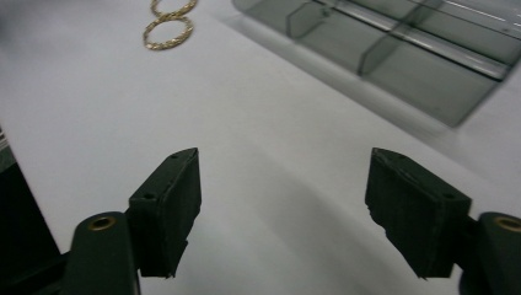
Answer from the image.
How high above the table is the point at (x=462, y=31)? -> Its height is 0mm.
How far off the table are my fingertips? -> I'd estimate 34mm.
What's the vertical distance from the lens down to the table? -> The camera is at 134mm.
